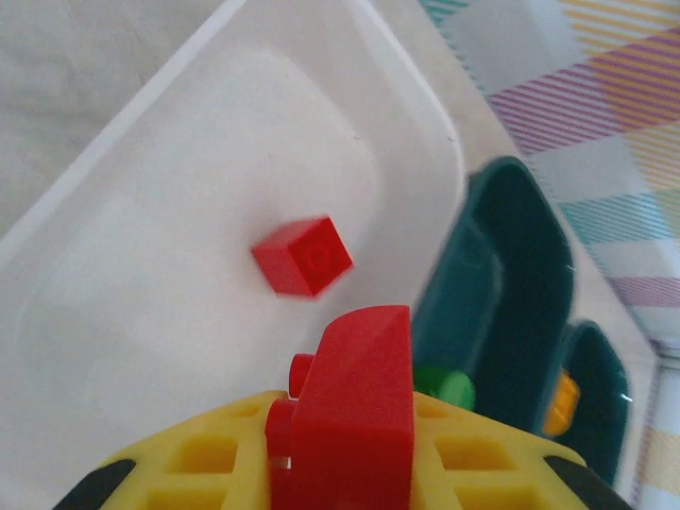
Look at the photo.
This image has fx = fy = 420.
deeper of the point at x=615, y=455 and the point at x=323, y=128: The point at x=615, y=455
the point at x=536, y=193 distance to camera: 30.0 cm
foreground pick, the point at x=513, y=58 vs the red lego at x=353, y=409: The red lego at x=353, y=409
the point at x=198, y=469 depth estimate: 7.1 cm
camera-to-point at x=388, y=125 distance: 26.1 cm
